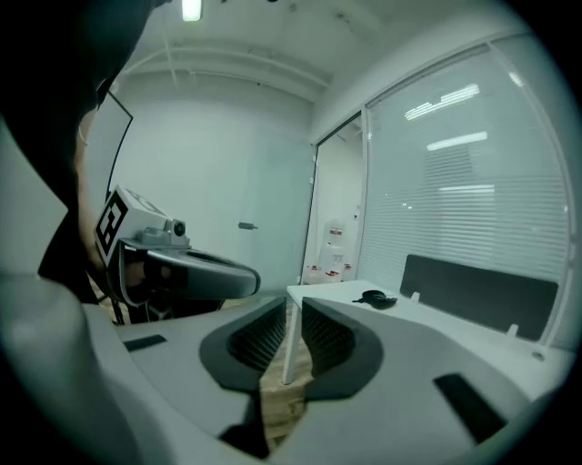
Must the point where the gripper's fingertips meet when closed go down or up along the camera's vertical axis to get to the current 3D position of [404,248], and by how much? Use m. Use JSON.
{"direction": "down", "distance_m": 0.046}

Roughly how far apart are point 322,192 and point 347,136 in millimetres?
1439

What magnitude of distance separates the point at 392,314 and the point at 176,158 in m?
2.256

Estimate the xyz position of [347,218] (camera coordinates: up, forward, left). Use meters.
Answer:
(0.233, 2.315, -0.999)

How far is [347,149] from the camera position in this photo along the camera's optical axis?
2.325m

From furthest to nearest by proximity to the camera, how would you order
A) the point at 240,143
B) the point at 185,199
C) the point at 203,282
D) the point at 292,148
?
the point at 292,148 → the point at 240,143 → the point at 185,199 → the point at 203,282

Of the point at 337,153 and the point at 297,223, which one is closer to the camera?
the point at 297,223

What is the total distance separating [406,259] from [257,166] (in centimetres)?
167.6

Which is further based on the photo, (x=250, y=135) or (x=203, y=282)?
(x=250, y=135)

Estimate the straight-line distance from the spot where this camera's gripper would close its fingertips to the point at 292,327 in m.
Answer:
0.692

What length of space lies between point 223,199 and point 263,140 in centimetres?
90.3

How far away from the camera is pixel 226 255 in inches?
57.73

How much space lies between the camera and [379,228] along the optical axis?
0.847 metres

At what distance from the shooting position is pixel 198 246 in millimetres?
1361

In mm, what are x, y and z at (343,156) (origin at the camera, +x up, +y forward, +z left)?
(1400, 2282, -969)

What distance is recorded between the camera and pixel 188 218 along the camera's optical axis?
4.304ft

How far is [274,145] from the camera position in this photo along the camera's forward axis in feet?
5.205

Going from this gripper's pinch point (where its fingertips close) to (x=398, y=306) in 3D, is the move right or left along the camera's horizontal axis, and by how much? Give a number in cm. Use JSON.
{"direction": "right", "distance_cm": 52.1}

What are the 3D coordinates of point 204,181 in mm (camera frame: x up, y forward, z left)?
(570, 1345, 982)

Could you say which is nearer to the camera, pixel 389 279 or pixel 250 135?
pixel 389 279

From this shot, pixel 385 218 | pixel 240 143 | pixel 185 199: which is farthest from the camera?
pixel 240 143

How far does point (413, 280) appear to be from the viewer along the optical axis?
564 mm

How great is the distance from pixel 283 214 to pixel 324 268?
1051 millimetres

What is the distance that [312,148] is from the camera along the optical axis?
1776 millimetres

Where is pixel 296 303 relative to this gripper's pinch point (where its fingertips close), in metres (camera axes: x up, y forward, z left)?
(-0.269, 0.463, -0.032)

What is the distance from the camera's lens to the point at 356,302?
1.834 feet

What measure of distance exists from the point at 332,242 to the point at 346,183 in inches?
44.08
